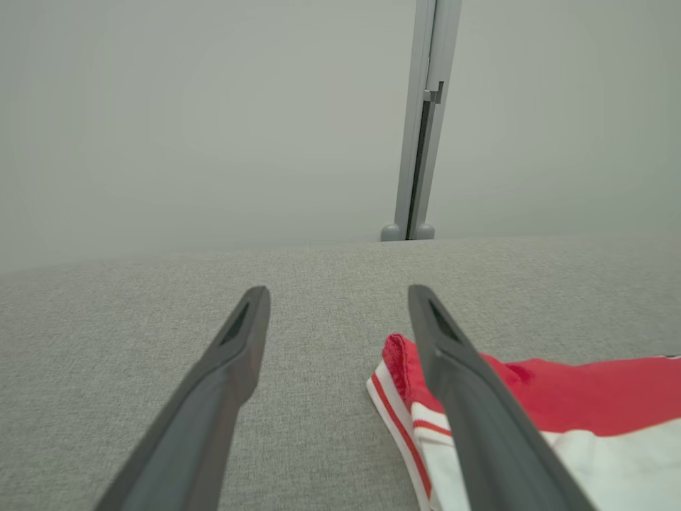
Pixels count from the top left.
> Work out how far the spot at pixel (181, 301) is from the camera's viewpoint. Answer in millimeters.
285 millimetres.
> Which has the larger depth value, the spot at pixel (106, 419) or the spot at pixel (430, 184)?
The spot at pixel (430, 184).
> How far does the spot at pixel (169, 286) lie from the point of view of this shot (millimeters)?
310 millimetres.
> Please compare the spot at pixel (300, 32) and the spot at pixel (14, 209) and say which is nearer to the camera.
The spot at pixel (300, 32).
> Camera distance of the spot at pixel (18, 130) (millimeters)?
575 millimetres.
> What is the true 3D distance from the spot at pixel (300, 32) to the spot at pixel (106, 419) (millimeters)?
578 millimetres.
